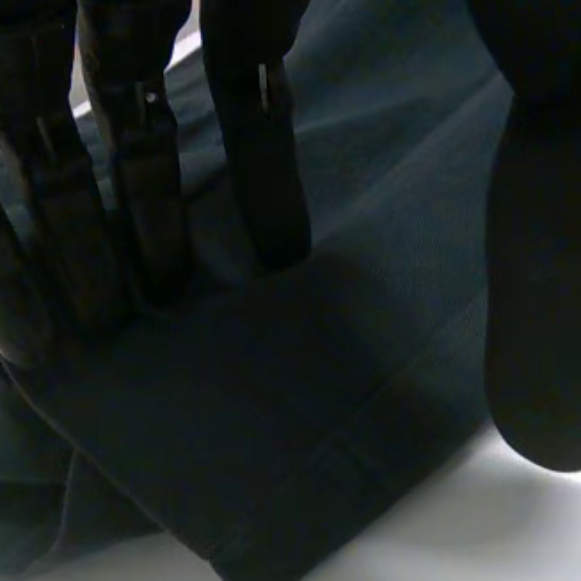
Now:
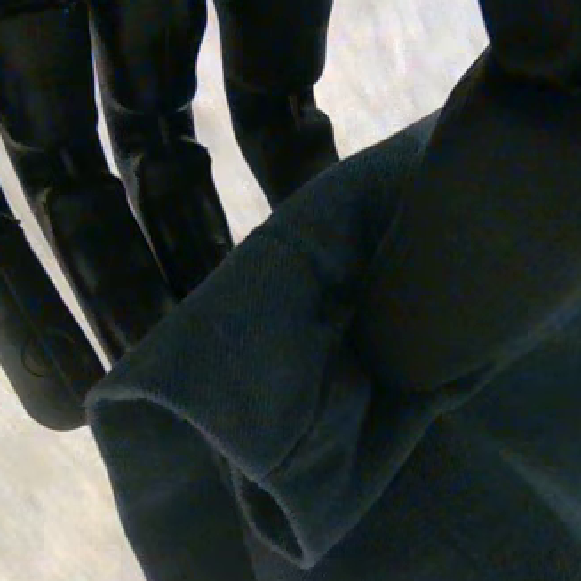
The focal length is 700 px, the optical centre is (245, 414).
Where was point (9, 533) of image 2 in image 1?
out of view
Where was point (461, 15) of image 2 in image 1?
out of view
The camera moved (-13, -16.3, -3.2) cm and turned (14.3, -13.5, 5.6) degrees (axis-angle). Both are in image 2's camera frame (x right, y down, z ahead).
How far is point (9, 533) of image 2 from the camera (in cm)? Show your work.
Same point in image 1: out of view, so can't triangulate
Estimated depth ≈ 65.0 cm
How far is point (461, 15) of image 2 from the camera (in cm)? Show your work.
Same point in image 1: out of view, so can't triangulate
Estimated depth ≈ 86.4 cm
